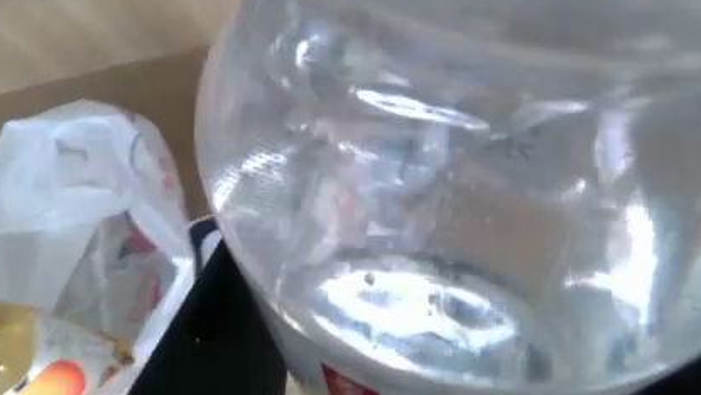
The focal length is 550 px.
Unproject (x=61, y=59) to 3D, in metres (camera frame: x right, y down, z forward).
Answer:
(-0.359, -0.172, 0.697)

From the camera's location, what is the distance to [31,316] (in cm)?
36.4

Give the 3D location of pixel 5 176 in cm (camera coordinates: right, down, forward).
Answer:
(-29.1, -1.8, 47.5)

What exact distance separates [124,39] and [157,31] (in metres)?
0.05

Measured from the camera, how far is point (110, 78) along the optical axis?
0.69 metres

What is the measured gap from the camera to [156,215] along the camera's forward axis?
37.2 cm

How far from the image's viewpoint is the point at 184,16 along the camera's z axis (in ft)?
2.00

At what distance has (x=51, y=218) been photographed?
52.6 centimetres

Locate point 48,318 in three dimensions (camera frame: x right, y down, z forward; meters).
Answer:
(-0.201, 0.081, 0.373)

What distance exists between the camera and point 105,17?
0.63 m

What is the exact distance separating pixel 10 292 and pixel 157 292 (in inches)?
5.34

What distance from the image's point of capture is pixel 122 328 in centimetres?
48.0

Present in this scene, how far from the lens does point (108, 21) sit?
63.0 cm

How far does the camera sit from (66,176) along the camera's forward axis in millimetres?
514

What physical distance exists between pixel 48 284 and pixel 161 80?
26.3 centimetres
